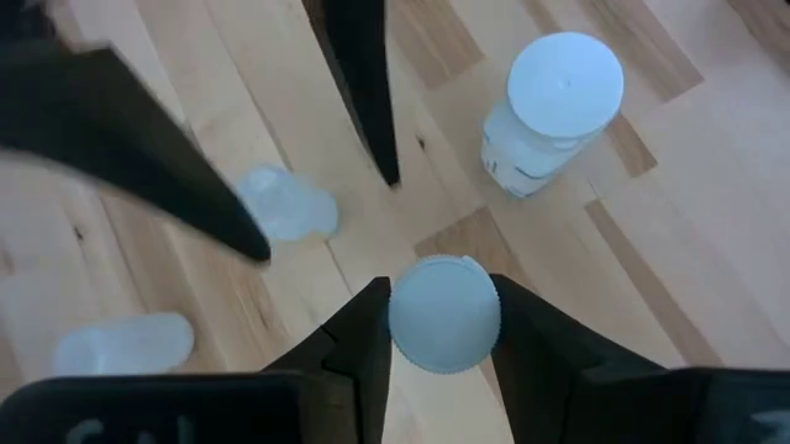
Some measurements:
(1) Specify the displacement of the fingertips to the white bottle seen at (291, 207), resolved along the gripper's left-right, up-down and forward-back axes.
(A) 2.3 inches left / 0.1 inches up / 2.8 inches forward (B) 2.3 inches right / 0.1 inches up / 2.8 inches forward
Solution: A
